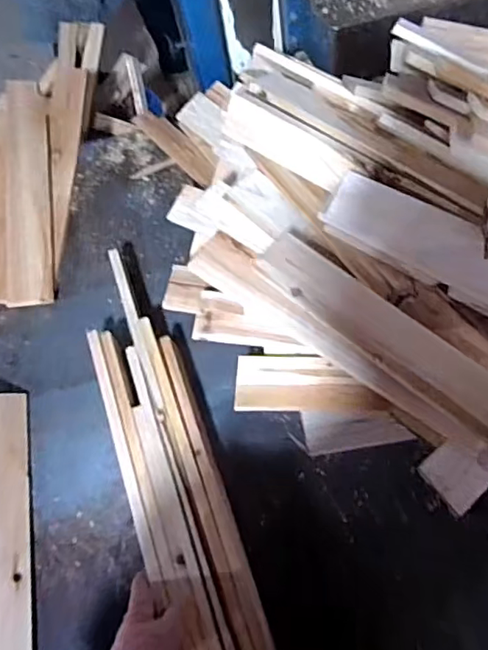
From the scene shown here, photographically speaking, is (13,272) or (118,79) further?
(118,79)

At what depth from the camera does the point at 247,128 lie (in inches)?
27.89

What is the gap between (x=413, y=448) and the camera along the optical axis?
30.13 inches

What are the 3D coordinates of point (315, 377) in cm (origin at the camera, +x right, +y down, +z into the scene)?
(9.8, 6.4, 74.6)

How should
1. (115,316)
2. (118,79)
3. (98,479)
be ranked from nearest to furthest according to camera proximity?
(98,479) < (115,316) < (118,79)

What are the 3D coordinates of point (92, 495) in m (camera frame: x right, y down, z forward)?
(-0.195, 0.214, 0.807)

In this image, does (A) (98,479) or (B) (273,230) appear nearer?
(B) (273,230)

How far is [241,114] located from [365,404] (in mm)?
425

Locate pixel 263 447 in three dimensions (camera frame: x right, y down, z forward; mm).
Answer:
(31, 161, 803)

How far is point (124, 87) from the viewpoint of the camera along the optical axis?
1365 mm

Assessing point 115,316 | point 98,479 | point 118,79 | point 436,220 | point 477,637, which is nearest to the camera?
point 436,220

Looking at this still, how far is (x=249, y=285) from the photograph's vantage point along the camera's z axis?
0.728m

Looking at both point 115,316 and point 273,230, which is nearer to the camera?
point 273,230

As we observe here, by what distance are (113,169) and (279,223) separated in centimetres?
44.1

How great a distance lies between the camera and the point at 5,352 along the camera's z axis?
35.10 inches

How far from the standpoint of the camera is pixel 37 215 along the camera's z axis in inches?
38.03

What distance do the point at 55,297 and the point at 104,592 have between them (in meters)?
0.423

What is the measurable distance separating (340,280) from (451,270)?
135 mm

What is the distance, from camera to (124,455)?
75.5 centimetres

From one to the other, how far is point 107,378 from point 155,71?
60.05 inches

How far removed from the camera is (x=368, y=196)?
2.064ft

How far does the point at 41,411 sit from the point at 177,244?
0.322 m

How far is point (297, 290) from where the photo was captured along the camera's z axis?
0.651 meters
